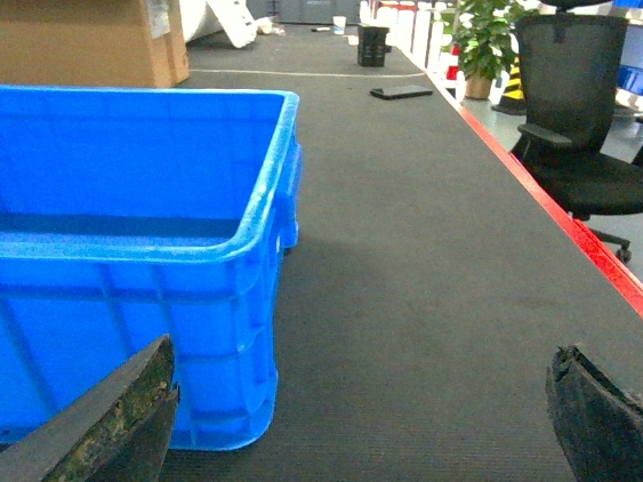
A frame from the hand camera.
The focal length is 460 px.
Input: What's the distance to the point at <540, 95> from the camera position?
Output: 73.1 in
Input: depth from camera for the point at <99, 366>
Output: 10.8 in
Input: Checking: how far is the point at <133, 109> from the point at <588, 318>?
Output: 20.6 in
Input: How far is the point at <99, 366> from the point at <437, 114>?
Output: 38.7 in
